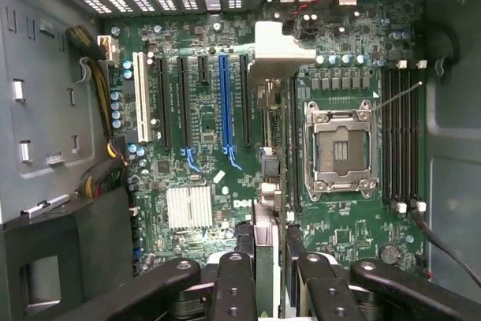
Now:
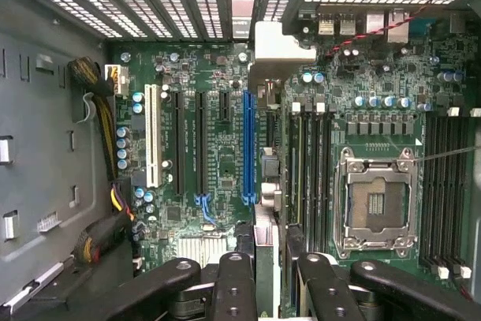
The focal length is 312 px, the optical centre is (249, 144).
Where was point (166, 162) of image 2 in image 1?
[155, 120]
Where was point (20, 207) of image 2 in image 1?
[32, 139]
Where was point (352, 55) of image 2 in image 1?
[311, 20]
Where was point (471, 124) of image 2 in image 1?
[421, 76]
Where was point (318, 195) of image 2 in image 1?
[289, 145]
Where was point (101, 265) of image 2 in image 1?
[101, 198]
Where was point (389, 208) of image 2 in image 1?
[353, 154]
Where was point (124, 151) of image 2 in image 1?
[118, 112]
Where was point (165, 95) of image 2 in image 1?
[150, 61]
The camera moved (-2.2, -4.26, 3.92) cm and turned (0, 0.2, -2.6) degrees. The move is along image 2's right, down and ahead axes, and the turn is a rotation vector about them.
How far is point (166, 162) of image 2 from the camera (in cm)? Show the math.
Match in image 1: (155, 120)
Lens distortion: small
With the camera's turn undone = (155, 120) rotated by (0, -0.2, 2.6) degrees = (155, 116)
Parallax in y = 116 − 162 = -46 px
Pixels from centre = 116 − 144 = -28 px
Depth = (focal length × move down − pixels from centre × move ahead) / parallax = (312 × (-4.26) − (-28) × 3.92) / (-46) = (-1329.12 − (-109.76)) / (-46) = -1219.36 / (-46) = 26.5 cm
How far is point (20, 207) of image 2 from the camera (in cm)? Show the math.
Match in image 1: (32, 139)
Lens distortion: small
With the camera's turn undone = (32, 139) rotated by (0, -0.2, 2.6) degrees = (31, 129)
Parallax in y = 129 − 207 = -78 px
Pixels from centre = 129 − 144 = -15 px
Depth = (focal length × move down − pixels from centre × move ahead) / parallax = (312 × (-4.26) − (-15) × 3.92) / (-78) = (-1329.12 − (-58.8)) / (-78) = -1270.32 / (-78) = 16.3 cm
